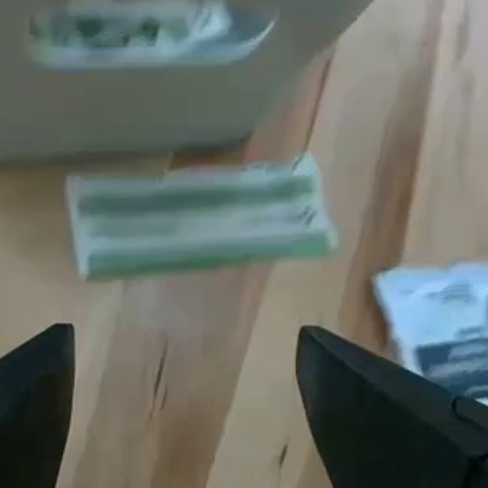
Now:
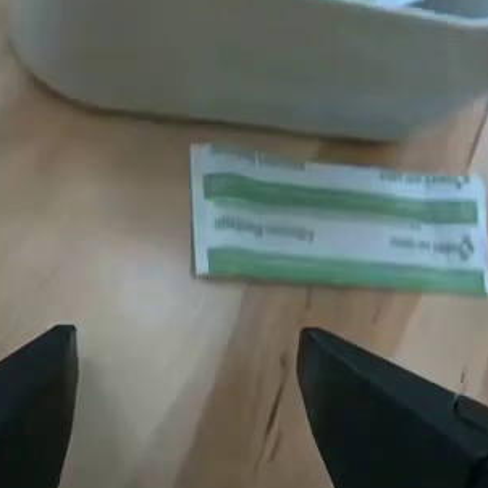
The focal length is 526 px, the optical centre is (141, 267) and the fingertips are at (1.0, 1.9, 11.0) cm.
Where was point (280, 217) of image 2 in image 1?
[146, 219]
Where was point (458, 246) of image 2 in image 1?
[301, 215]
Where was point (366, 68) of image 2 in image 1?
[172, 97]
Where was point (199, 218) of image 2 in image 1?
[78, 233]
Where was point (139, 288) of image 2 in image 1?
[37, 293]
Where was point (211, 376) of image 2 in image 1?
[104, 353]
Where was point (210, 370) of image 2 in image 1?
[103, 349]
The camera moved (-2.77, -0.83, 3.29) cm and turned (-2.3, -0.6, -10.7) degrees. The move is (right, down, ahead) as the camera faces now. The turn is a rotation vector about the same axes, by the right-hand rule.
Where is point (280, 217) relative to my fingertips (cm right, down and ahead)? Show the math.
Same point in image 1: (146, 219)
Lens distortion: small
Corrected for the turn = (146, 219) rotated by (2.3, 0.6, 10.7) degrees = (162, 200)
Parallax in x = 162 - 280 = -118 px
Pixels from centre = 162 - 141 = 21 px
Depth = (focal length · move right - pixels from centre · move ahead) / parallax = (526 · (-2.77) - 21 · 3.29) / (-118) = (-1457.02 - 69.09) / (-118) = -1526.11 / (-118) = 12.9 cm
Right of the camera = (x - centre x) · depth / focal length = (280 - 141) · 12.9 / 526 = 3.4 cm
Down from the camera = (y - centre y) · depth / focal length = (217 - 267) · 12.9 / 526 = -1.2 cm
From the fingertips = (right, down, depth) - fingertips = (3.4, -1.2, 12.9) - (1.0, 1.9, 11.0) = (2.4, -3.1, 1.9) cm
Between the fingers? no
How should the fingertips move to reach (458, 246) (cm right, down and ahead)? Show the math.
Same point in image 1: (301, 215)
Lens distortion: small
Corrected for the turn = (301, 215) rotated by (2.3, 0.6, 10.7) degrees = (317, 225)
Parallax in x = 317 - 458 = -141 px
Pixels from centre = 317 - 141 = 176 px
Depth = (focal length · move right - pixels from centre · move ahead) / parallax = (526 · (-2.77) - 176 · 3.29) / (-141) = (-1457.02 - 579.04) / (-141) = -2036.06 / (-141) = 14.4 cm
Right of the camera = (x - centre x) · depth / focal length = (458 - 141) · 14.4 / 526 = 8.7 cm
Down from the camera = (y - centre y) · depth / focal length = (246 - 267) · 14.4 / 526 = -0.6 cm
From the fingertips = (right, down, depth) - fingertips = (8.7, -0.6, 14.4) - (1.0, 1.9, 11.0) = (7.7, -2.5, 3.4) cm
Between the fingers? no
